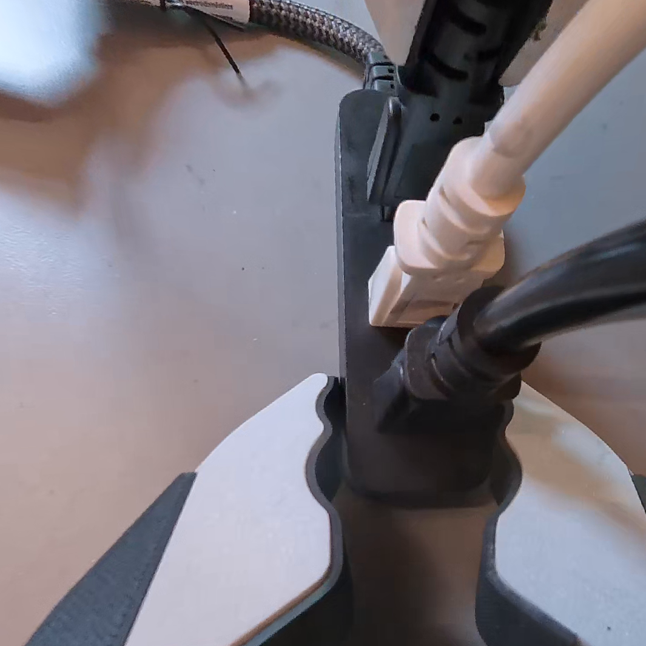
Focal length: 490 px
- Let me know the depth of the point at x=354, y=75.
- Around 19.3 cm
- Depth of the point at x=356, y=279 from the viewer?
- Around 13.5 cm
- What's the distance from my viewpoint to the point at x=34, y=533?
- Around 13.1 cm
- is the point at x=256, y=184 closer than 10 cm to the camera
- No
- Estimate the camera's range to the point at x=168, y=110.
- Around 18.3 cm
- distance from camera to the point at x=8, y=212?
- Around 16.6 cm
- Camera-to-point at x=599, y=168 range?
- Around 18.5 cm
